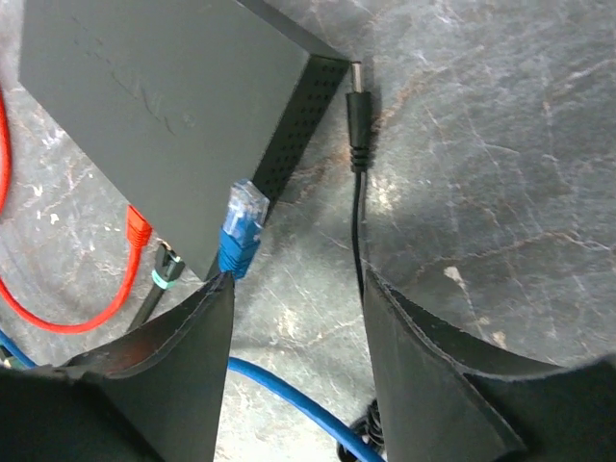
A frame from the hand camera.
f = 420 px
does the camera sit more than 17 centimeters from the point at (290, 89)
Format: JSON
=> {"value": false}
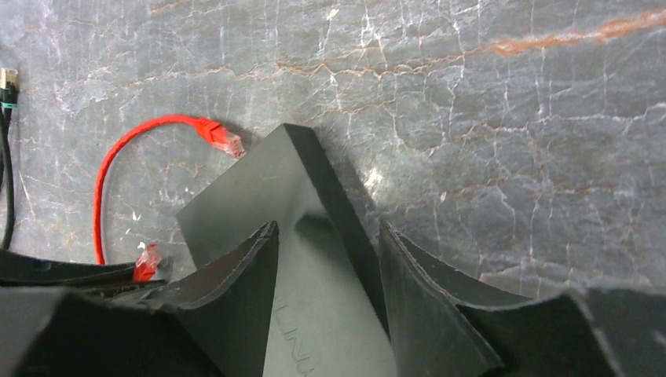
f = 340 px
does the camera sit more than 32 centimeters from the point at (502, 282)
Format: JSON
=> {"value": false}
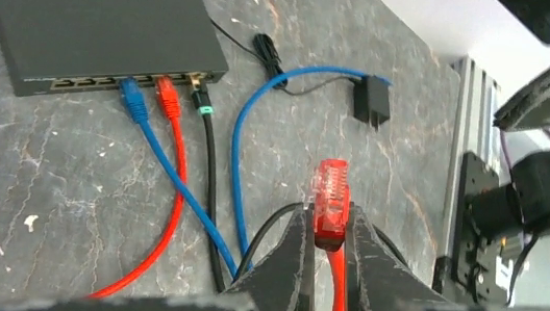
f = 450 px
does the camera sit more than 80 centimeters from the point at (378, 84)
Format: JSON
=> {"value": false}
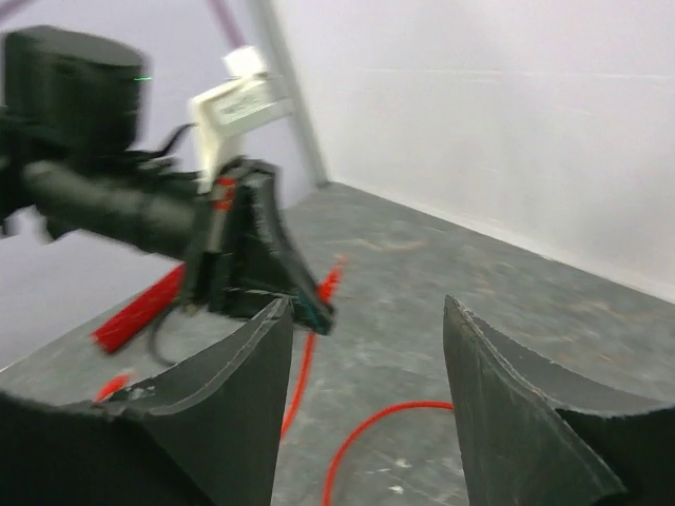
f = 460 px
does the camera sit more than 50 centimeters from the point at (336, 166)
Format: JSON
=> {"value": true}
